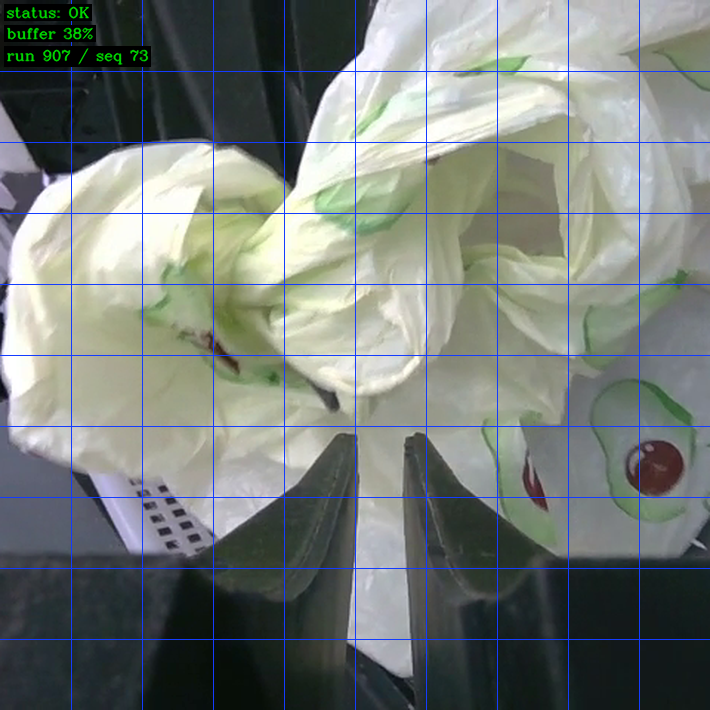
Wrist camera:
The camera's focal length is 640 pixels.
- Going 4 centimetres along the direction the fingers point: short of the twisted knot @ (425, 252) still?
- Nope
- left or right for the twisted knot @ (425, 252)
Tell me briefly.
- Right, that's it.
